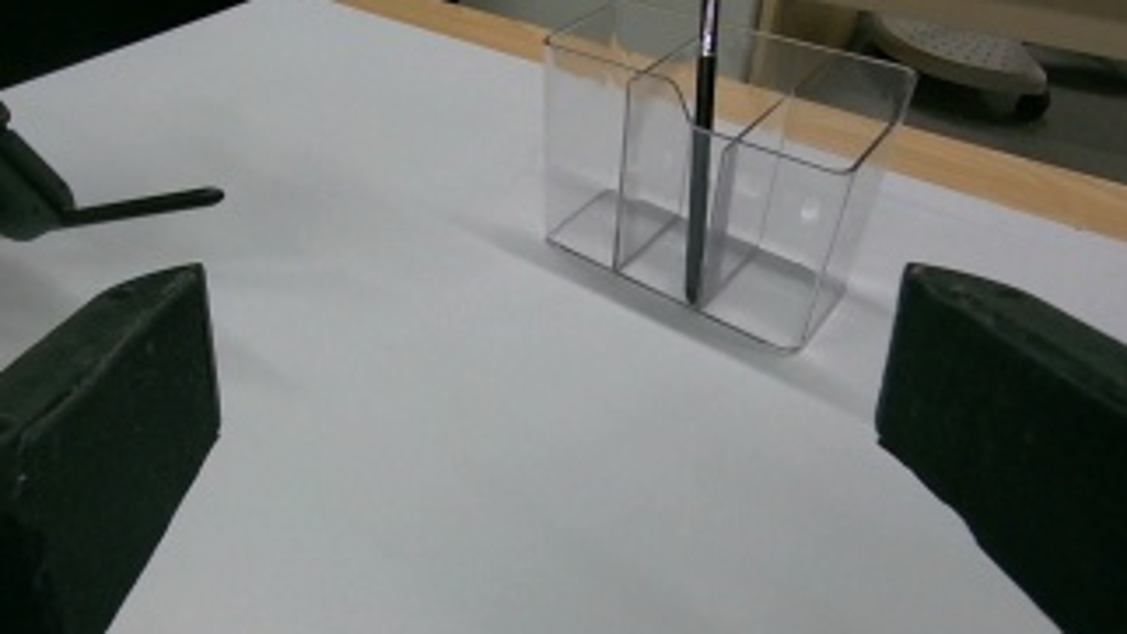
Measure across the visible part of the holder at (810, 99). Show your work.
Real size: about 11.4 cm
Edge pixels: (654, 287), (741, 29)
Apparent size = sqrt((741 - 654)^2 + (287 - 29)^2) = 272 px
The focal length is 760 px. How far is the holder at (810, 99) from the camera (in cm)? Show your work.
Depth = focal length * real size / apparent size = 760 * 11.4 / 272 = 31.9 cm
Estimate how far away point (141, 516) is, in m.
0.08
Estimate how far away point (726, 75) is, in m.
0.32
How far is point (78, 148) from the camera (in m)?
0.47
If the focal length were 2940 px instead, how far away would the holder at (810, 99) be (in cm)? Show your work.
Depth = focal length * real size / apparent size = 2940 * 11.4 / 272 = 123.2 cm
